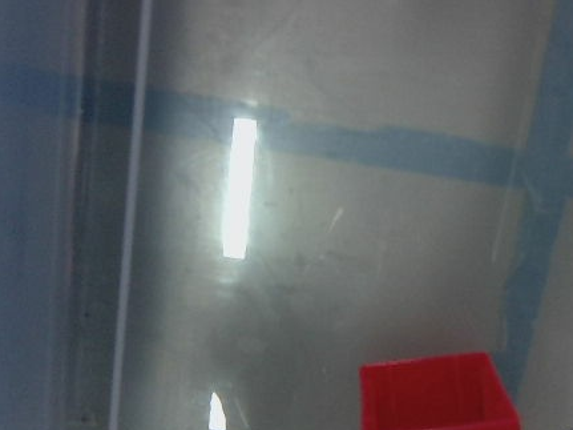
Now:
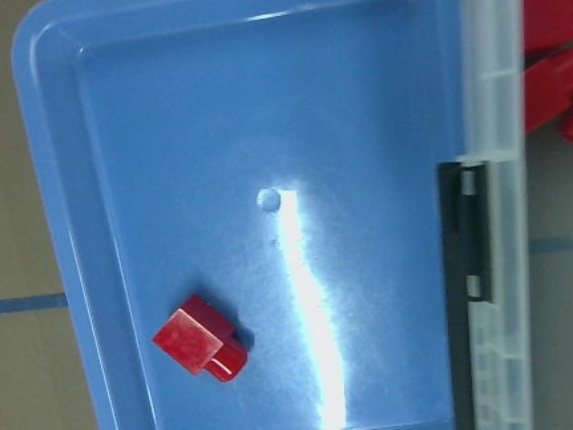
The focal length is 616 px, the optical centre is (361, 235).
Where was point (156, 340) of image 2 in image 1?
out of view
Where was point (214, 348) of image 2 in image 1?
out of view
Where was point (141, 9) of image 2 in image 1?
out of view
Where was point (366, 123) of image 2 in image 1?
out of view
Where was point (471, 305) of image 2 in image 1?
out of view
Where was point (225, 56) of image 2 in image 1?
out of view
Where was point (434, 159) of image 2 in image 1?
out of view
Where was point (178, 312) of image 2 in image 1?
out of view
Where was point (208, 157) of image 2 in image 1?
out of view
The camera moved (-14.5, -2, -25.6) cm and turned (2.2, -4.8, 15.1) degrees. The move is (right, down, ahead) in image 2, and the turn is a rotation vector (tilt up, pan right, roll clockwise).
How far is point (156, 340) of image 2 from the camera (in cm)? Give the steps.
In image 1: out of view, so can't triangulate
Estimated depth: about 38.9 cm
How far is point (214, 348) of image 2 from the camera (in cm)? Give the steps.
In image 1: out of view, so can't triangulate
Estimated depth: about 39.1 cm
